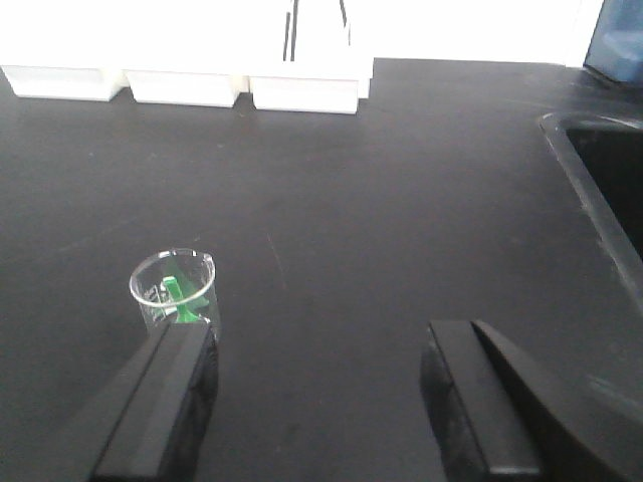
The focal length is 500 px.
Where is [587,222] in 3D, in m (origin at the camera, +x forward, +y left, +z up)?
(0.444, -0.236, 0.003)

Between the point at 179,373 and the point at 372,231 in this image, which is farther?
the point at 372,231

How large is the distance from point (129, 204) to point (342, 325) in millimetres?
246

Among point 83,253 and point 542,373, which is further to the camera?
point 83,253

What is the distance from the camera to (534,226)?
17.30 inches

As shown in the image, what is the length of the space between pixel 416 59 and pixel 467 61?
77mm

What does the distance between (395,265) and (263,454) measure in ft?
0.588

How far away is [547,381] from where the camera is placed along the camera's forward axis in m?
0.088

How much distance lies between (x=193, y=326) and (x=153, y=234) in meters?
0.339

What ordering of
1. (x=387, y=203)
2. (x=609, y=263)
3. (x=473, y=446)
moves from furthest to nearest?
(x=387, y=203) > (x=609, y=263) > (x=473, y=446)

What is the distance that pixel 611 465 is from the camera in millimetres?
63

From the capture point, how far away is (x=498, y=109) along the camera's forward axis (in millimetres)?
628

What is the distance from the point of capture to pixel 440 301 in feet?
1.202

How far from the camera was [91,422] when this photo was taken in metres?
0.080

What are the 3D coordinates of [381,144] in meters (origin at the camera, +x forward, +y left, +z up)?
(0.558, -0.068, 0.092)

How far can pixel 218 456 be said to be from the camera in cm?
27.5

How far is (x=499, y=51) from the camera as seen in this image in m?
0.761

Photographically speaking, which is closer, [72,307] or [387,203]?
[72,307]

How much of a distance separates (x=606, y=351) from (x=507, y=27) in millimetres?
564

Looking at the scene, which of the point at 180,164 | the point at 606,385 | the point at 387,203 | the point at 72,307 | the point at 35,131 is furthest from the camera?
the point at 35,131

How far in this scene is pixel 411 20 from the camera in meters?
0.750

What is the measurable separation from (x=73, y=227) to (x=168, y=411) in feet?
1.330

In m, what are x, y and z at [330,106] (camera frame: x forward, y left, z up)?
(0.614, -0.011, 0.147)
